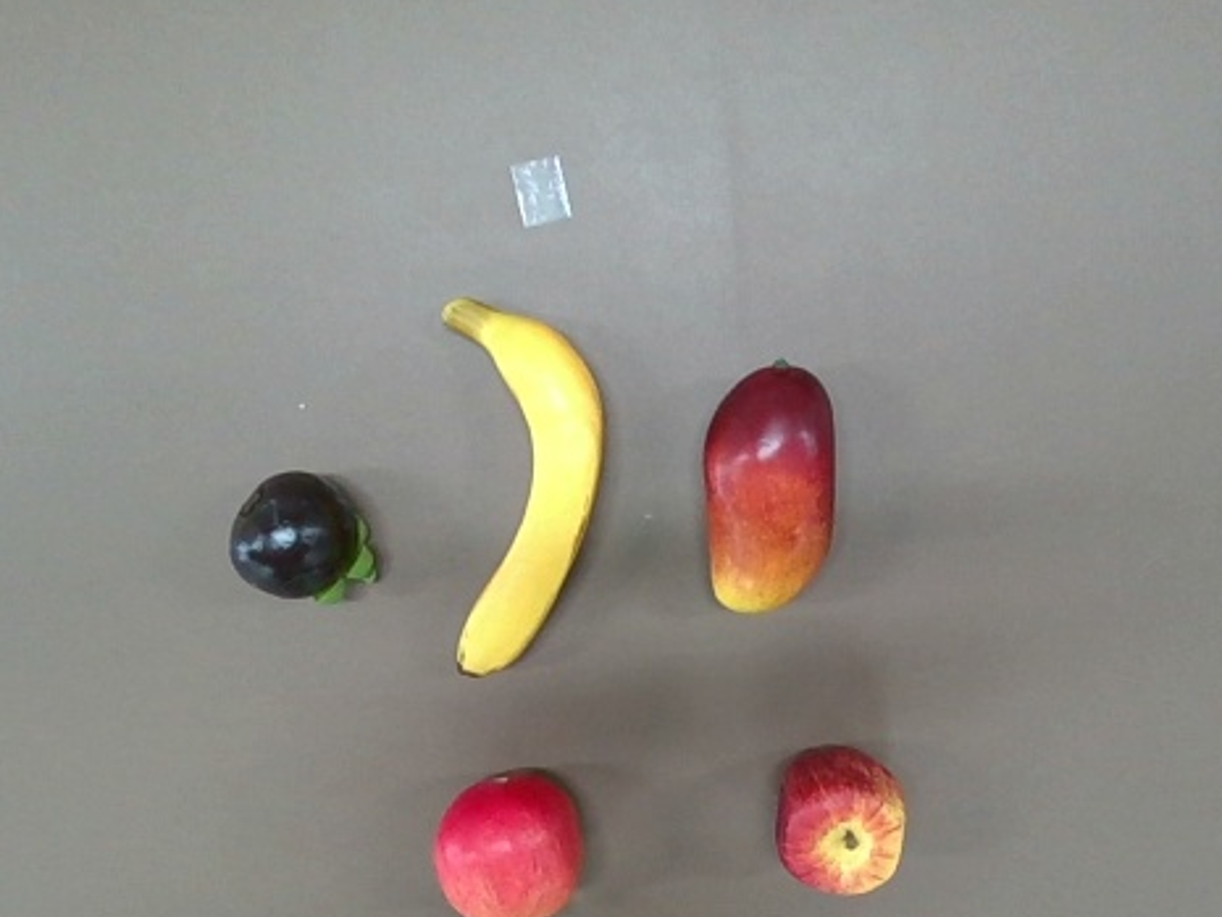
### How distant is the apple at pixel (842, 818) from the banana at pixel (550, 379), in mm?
Around 257 millimeters, point to point.

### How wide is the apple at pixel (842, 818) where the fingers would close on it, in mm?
It's about 61 millimeters across.

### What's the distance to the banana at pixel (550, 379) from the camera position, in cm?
I'd say 48.7 centimeters.

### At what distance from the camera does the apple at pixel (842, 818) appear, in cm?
The depth is 50.1 centimeters.

